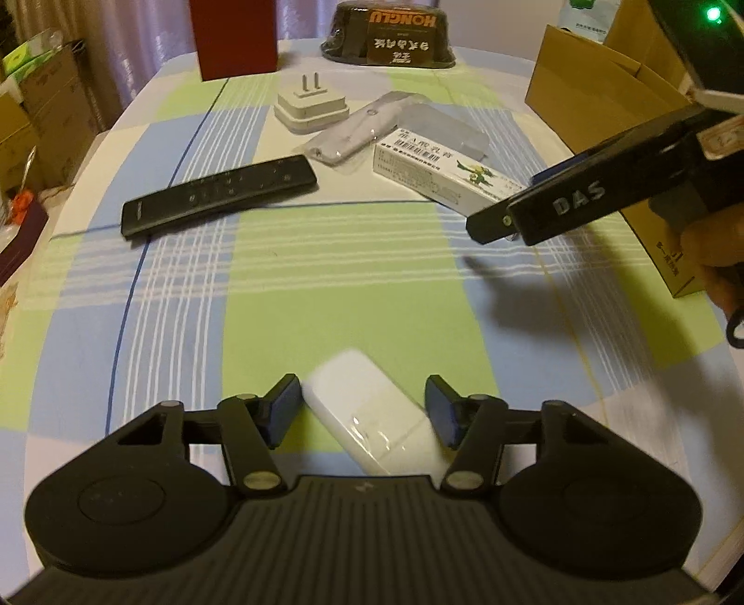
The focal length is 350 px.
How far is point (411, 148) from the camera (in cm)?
25.0
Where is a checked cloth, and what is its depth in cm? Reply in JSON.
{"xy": [326, 279], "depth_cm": 20.7}
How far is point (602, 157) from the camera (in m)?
0.096
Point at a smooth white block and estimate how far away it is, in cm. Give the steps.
Position in the image: (372, 420)
Edge pixels: (347, 452), (407, 396)
Size in pixels = sqrt((407 - 347)^2 + (452 - 396)^2) = 82 px
Actual size ≈ 3.6 cm
Depth = focal length * actual size / size in pixels = 350 * 3.6 / 82 = 15.4 cm
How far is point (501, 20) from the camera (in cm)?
66.2
